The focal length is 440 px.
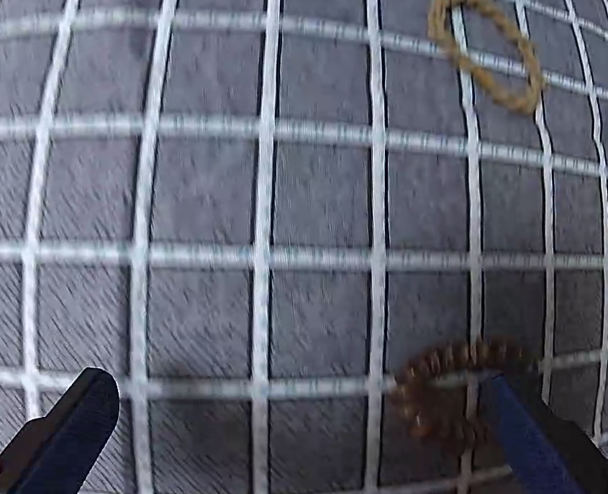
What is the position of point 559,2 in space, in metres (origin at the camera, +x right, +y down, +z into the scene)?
(0.122, -0.116, 0.162)

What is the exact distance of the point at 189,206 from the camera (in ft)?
0.402

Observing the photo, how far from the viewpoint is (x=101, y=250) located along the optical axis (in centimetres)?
11.5

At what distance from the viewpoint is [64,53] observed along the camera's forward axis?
117 mm

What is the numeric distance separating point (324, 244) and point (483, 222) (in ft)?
0.190

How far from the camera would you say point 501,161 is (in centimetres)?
14.9

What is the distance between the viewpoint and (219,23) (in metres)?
0.130

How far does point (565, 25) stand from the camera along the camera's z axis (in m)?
0.162

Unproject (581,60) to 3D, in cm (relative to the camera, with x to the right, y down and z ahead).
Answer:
(12.7, -8.5, 16.2)

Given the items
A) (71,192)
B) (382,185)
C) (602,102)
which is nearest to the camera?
(71,192)

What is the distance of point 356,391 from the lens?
12.8cm

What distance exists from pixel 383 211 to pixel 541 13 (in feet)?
0.415

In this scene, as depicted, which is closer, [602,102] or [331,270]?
[331,270]

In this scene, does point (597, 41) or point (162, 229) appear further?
point (597, 41)

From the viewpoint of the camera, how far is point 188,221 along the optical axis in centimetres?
12.2

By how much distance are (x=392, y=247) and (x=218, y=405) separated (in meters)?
0.070

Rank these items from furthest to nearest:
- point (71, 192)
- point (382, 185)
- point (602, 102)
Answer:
point (602, 102)
point (382, 185)
point (71, 192)

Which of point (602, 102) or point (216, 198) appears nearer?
point (216, 198)

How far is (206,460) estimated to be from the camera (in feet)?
0.380

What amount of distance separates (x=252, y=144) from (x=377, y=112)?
4.3 cm

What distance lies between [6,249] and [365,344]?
111 millimetres

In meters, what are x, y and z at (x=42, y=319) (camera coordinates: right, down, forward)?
(-0.074, 0.021, 0.108)

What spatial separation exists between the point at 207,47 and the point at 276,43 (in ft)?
0.074
